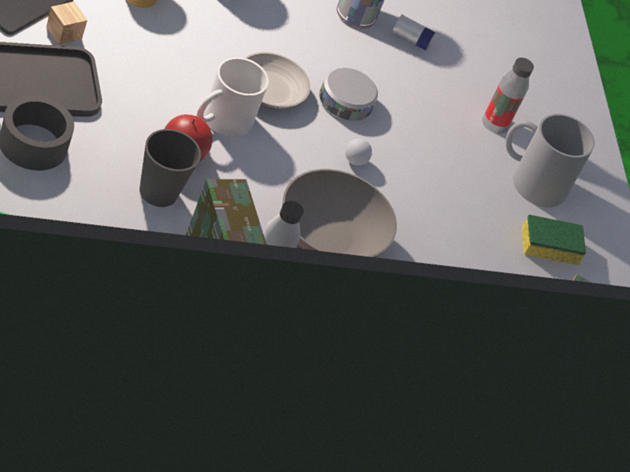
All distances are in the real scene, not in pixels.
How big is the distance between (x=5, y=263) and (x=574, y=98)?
1368 mm

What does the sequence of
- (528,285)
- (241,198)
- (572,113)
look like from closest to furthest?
(528,285), (241,198), (572,113)

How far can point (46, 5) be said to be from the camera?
313.5 centimetres

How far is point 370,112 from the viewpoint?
3.18 meters

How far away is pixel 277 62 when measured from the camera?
3.19 m

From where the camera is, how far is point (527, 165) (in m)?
3.14

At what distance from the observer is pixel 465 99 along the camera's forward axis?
3277mm

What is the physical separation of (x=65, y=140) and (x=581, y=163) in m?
0.76

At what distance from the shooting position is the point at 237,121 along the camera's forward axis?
305.3 centimetres

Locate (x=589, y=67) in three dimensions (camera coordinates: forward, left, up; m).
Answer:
(3.415, -0.444, 0.273)

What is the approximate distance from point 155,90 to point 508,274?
904 millimetres

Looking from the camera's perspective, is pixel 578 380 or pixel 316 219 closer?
pixel 578 380

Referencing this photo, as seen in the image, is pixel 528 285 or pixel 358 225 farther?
pixel 358 225

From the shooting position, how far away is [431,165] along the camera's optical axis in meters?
3.16

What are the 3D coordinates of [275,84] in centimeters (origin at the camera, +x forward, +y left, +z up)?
(317.0, 6.0, 22.8)

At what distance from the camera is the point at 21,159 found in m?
2.91

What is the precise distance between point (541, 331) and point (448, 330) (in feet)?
0.36

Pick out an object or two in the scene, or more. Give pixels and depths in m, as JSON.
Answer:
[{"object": "battery", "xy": [413, 32], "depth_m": 3.304}]
